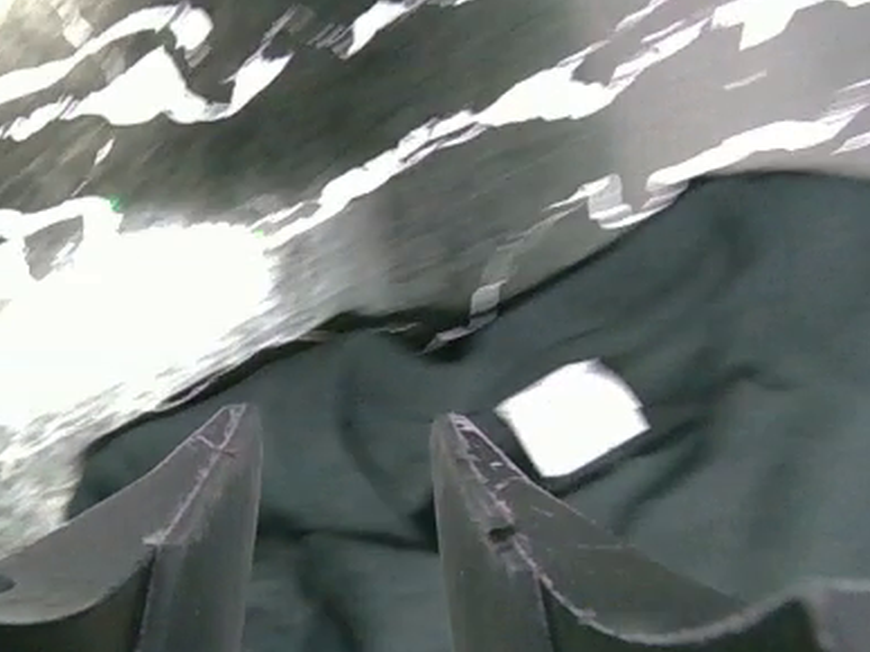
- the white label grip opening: 0.04 meters
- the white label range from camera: 0.28 meters
